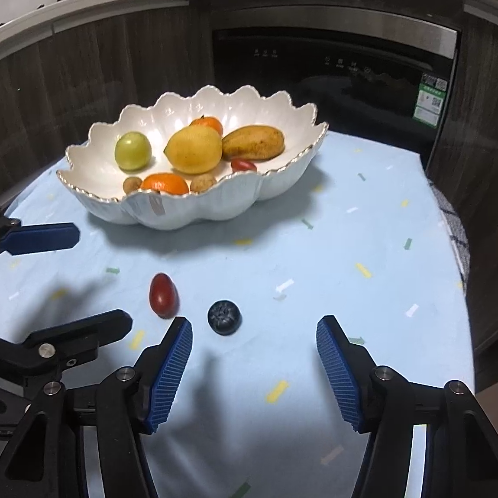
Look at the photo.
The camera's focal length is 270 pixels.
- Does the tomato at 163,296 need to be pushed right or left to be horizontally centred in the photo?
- right
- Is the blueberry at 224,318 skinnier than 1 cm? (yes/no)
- no
